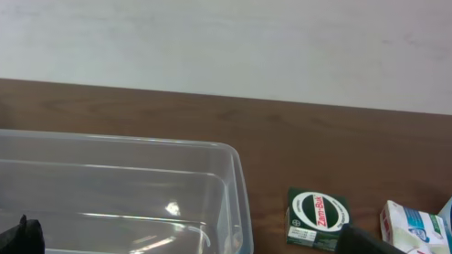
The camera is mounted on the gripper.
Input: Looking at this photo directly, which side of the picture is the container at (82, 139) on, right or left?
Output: left
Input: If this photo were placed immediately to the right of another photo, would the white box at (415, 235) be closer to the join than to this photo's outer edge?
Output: no
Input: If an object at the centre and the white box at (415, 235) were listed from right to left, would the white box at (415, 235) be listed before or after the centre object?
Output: before
